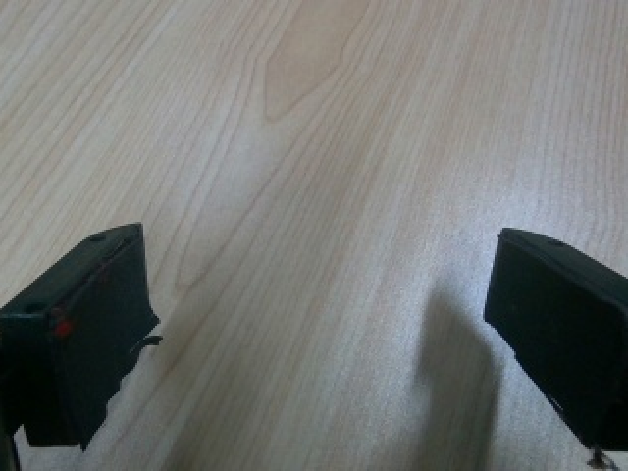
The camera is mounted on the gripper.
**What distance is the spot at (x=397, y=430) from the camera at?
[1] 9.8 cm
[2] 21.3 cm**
1

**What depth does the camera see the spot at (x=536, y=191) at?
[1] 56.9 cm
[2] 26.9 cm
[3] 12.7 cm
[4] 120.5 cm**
3

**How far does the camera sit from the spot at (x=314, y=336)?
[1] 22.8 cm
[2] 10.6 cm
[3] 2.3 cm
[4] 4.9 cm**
2

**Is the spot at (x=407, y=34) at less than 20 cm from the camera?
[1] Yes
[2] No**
1

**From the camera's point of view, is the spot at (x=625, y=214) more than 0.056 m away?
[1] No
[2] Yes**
2

